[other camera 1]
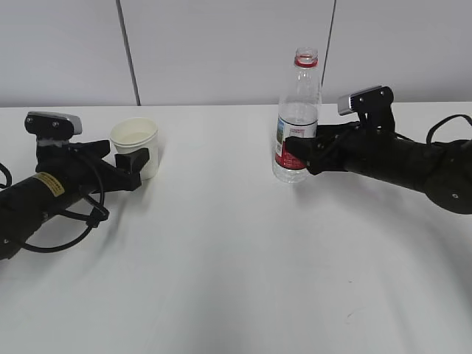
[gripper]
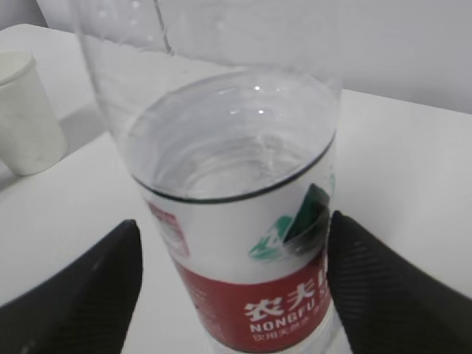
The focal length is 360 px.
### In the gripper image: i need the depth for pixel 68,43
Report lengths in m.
0.625

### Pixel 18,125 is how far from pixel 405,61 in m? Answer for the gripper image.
0.336

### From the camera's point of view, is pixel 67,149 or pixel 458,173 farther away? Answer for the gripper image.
pixel 67,149

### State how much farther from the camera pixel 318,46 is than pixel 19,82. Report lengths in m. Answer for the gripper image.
0.082

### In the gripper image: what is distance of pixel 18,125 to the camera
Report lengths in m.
0.299

